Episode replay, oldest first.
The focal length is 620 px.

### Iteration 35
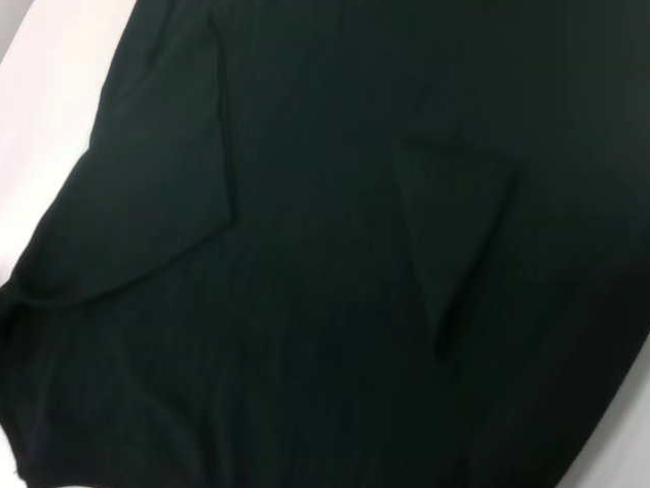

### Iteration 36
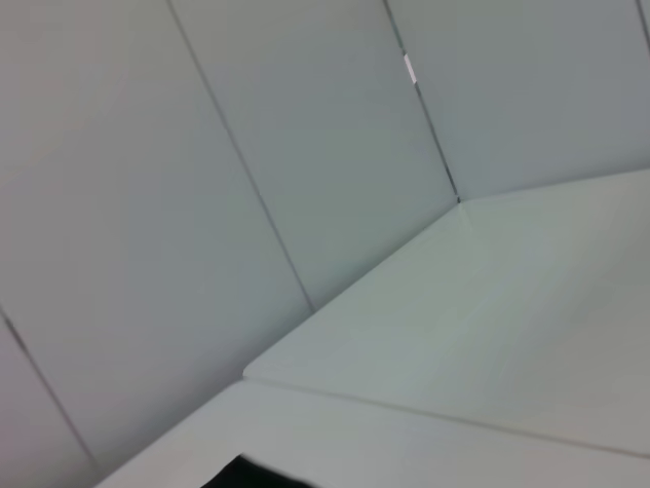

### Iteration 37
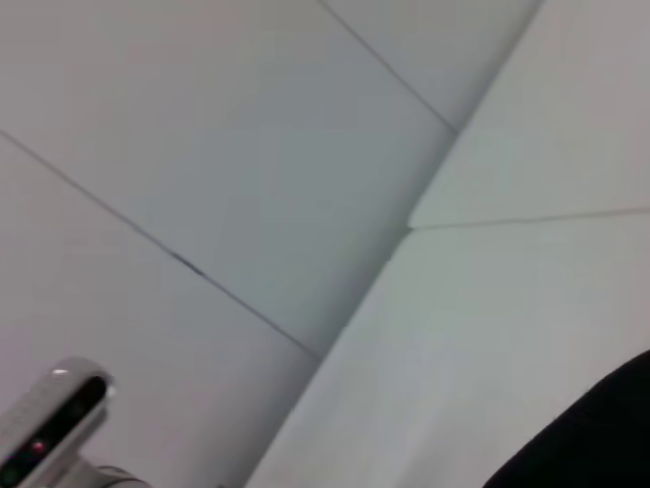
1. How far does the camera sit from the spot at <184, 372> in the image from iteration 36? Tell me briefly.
Roughly 89.7 centimeters from the viewpoint.
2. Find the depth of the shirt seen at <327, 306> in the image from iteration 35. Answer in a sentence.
It's 28.4 centimeters away.
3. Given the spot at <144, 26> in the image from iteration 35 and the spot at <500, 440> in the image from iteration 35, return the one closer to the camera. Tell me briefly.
the spot at <500, 440> in the image from iteration 35
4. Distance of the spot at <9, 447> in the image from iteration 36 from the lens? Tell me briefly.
Depth: 76.2 centimeters.
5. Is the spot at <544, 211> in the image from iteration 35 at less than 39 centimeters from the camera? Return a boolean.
true
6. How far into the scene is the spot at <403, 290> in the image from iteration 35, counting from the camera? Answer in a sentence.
The spot at <403, 290> in the image from iteration 35 sits about 26.3 centimeters away.
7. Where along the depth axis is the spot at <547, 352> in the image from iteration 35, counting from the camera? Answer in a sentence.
The spot at <547, 352> in the image from iteration 35 sits about 21.7 centimeters away.
